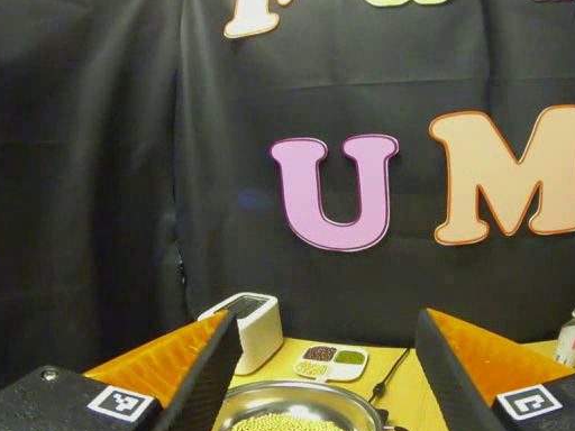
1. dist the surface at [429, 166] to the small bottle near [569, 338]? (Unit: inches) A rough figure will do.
Approximately 22 inches.
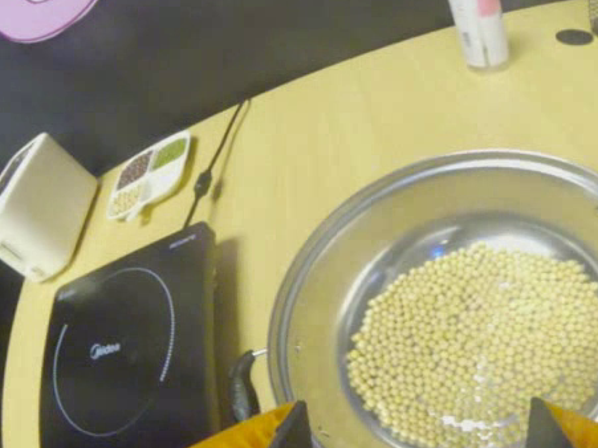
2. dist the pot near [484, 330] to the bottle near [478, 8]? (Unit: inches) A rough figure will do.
Approximately 16 inches.
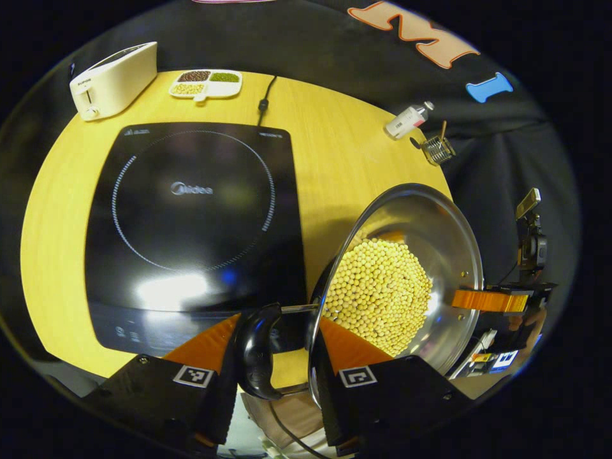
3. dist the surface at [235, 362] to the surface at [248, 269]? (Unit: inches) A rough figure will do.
Approximately 5 inches.
